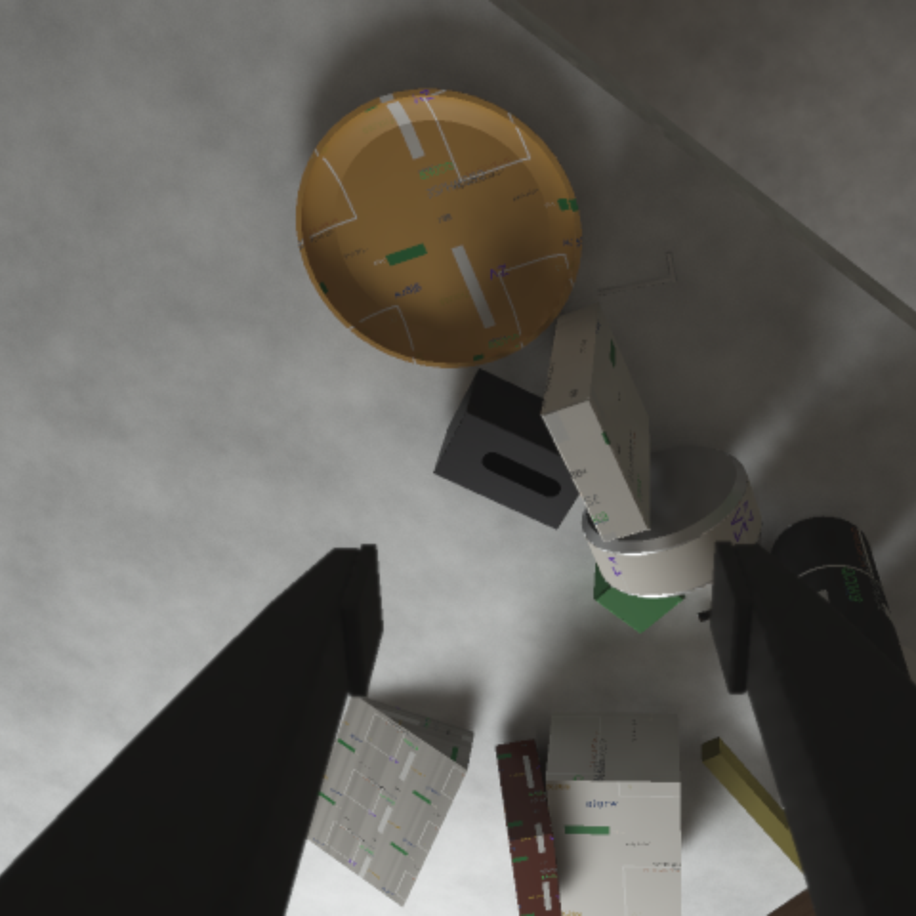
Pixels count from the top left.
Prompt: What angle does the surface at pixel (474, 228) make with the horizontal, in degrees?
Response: 0°

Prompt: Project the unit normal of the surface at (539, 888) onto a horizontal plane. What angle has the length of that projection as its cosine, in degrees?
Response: 77°

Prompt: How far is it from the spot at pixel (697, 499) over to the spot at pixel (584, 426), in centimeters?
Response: 9 cm

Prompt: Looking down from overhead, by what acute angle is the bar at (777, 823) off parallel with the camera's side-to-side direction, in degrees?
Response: 51°

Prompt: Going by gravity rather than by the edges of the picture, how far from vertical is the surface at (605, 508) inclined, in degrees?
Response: 90°

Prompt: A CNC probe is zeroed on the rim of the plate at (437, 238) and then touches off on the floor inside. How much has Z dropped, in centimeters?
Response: 1 cm

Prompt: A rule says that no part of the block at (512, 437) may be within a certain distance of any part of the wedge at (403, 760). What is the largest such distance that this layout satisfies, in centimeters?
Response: 20 cm

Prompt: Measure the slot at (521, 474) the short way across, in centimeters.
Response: 1 cm

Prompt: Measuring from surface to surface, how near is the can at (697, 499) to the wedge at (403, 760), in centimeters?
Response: 19 cm

